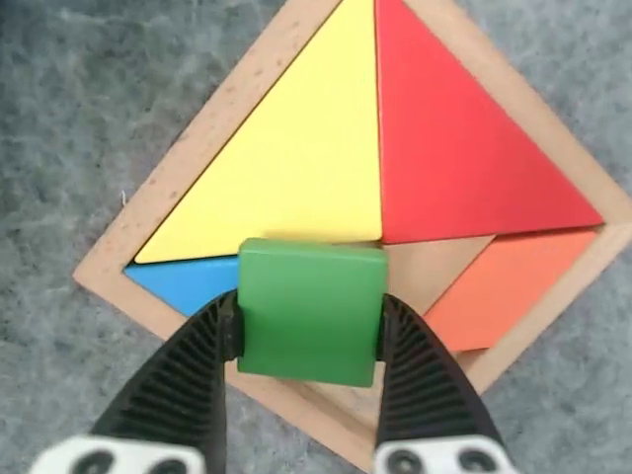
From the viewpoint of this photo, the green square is 11 cm away.
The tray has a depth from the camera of 12 cm.
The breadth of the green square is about 4 cm.
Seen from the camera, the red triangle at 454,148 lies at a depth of 12 cm.
